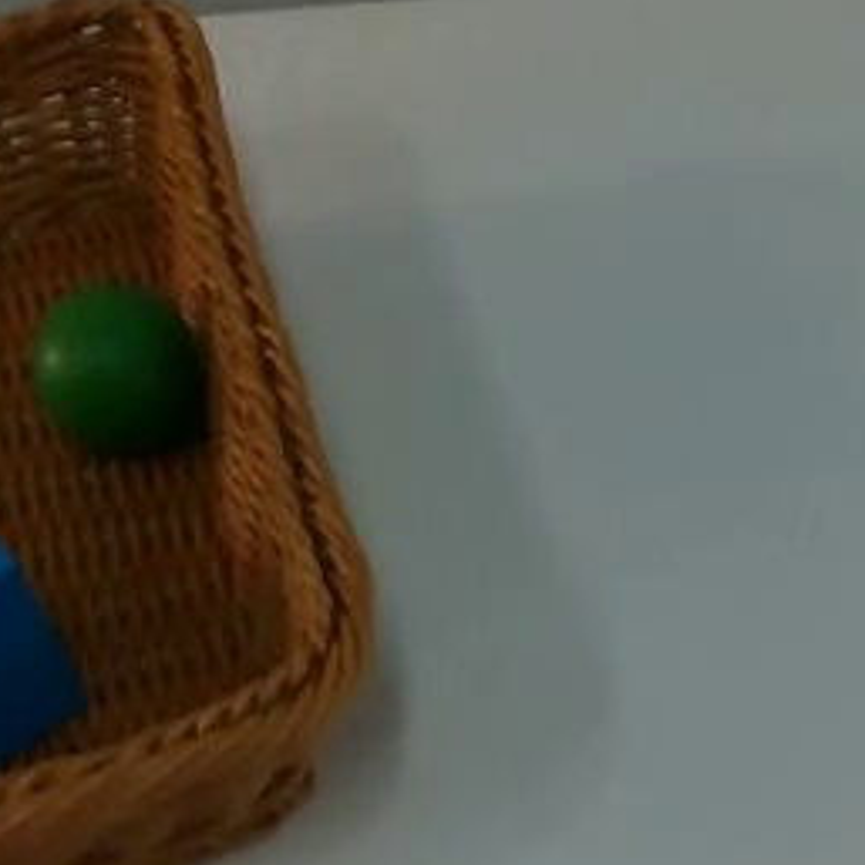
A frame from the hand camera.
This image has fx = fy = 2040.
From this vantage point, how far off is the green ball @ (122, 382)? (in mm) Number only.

527

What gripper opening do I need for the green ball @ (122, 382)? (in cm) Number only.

4.2

